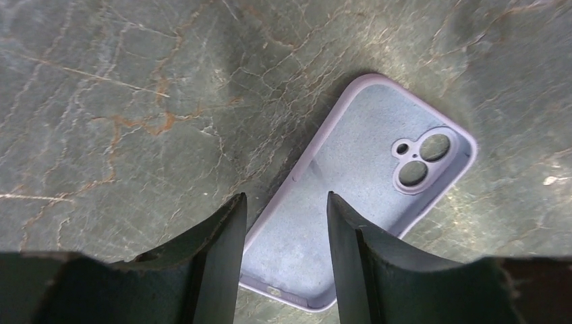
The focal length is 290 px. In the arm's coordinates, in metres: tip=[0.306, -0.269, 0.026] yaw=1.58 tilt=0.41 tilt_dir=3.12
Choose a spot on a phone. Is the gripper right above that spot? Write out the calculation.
Phone: pixel (388, 154)
Spot straight below the gripper: (287, 183)
Gap right in the picture ≈ 0.054 m
Gap up in the picture ≈ 0.018 m
Picture right, in the arm's axes = (cos(yaw), sin(yaw)) = (cos(1.58), sin(1.58)) = (-0.009, 1.000)
Picture up, in the arm's axes = (-sin(yaw), cos(yaw)) = (-1.000, -0.009)
Move = gap right × picture right + gap up × picture up = 0.054 × (-0.009, 1.000) + 0.018 × (-1.000, -0.009) = (-0.018, 0.054) m
New position = tip + move = (0.306, -0.269) + (-0.018, 0.054) = (0.288, -0.215) m
Length of the move = √((-0.018)² + 0.054²) = 0.057 m
Lined up (within 0.02 m)? 0.057 ≥ 0.02, so no
